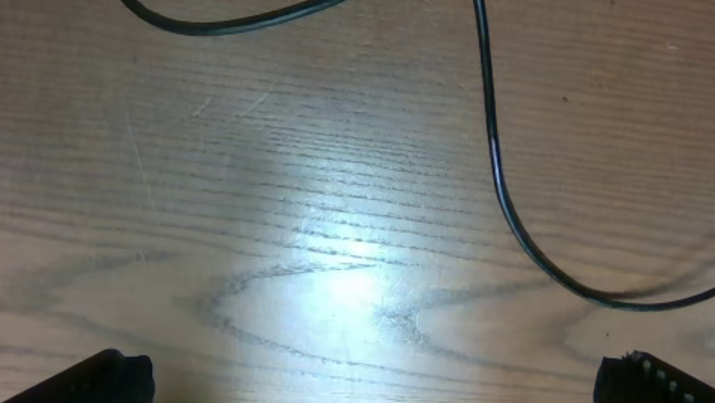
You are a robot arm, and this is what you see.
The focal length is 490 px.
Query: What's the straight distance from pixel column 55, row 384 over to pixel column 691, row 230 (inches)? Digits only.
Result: 11.7
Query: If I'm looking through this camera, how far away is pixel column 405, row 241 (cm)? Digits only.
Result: 25.7
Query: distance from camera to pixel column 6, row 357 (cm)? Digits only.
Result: 28.4
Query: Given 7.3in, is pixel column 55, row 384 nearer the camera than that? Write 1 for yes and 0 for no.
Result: 1
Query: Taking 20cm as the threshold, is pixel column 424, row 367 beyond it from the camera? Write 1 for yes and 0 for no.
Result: 1
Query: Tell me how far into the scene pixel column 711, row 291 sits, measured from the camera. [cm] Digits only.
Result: 28.0
